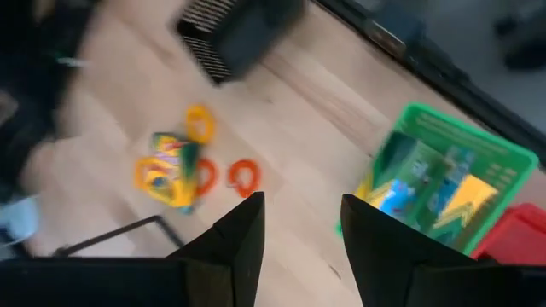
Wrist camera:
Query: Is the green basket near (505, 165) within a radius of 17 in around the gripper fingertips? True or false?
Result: True.
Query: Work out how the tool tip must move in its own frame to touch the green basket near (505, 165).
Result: Right: 7.4 in, down: 1.3 in and forward: 4.9 in.
